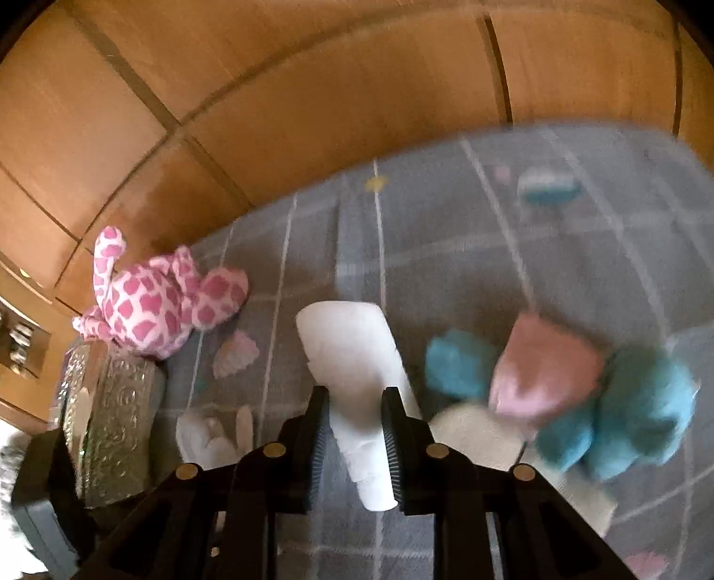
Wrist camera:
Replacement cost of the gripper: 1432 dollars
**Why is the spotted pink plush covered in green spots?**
Its spots are pink, not green.

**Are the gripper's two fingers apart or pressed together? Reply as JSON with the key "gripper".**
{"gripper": "apart"}

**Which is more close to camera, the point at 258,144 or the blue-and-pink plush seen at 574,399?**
The nearer to the camera, of the point at 258,144 and the blue-and-pink plush seen at 574,399, is the blue-and-pink plush seen at 574,399.

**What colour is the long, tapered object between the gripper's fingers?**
The long, tapered object is white.

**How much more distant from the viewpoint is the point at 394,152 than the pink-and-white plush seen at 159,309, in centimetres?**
Subtracting the depth of the pink-and-white plush seen at 159,309 from that of the point at 394,152 gives 11.8 centimeters.

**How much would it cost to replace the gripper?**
Replacing the gripper would cost 1432 dollars.

